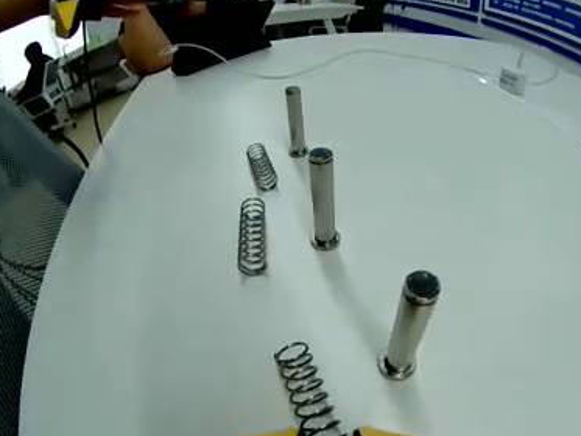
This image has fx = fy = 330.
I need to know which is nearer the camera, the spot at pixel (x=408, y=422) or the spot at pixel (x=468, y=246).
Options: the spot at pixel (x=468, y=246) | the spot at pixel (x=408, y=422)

the spot at pixel (x=408, y=422)

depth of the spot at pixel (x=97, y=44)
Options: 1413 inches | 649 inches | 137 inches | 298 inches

137 inches

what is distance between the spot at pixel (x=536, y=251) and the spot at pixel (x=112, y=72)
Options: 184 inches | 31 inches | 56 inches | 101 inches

184 inches

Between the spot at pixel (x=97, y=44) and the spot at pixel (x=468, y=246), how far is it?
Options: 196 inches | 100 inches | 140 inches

196 inches

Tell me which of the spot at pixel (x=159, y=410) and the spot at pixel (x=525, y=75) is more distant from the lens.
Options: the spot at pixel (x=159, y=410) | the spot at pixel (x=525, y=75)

the spot at pixel (x=525, y=75)

